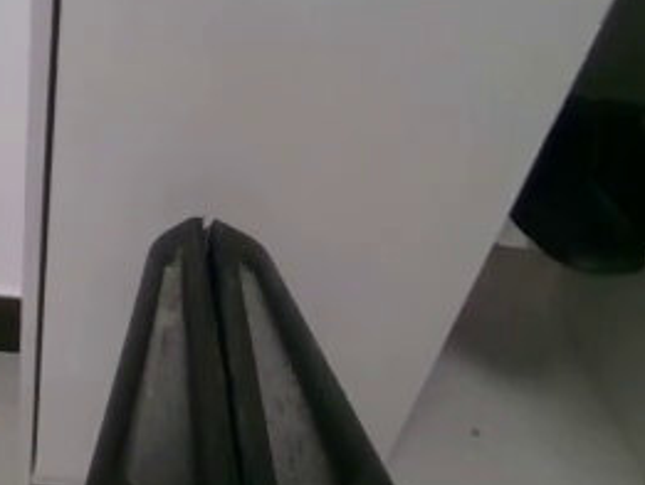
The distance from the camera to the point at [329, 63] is 346 millimeters.
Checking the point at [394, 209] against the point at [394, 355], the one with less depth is the point at [394, 209].
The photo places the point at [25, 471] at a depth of 468 millimeters.
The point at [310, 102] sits 355 millimeters from the camera.
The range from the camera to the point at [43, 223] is 359 millimeters.
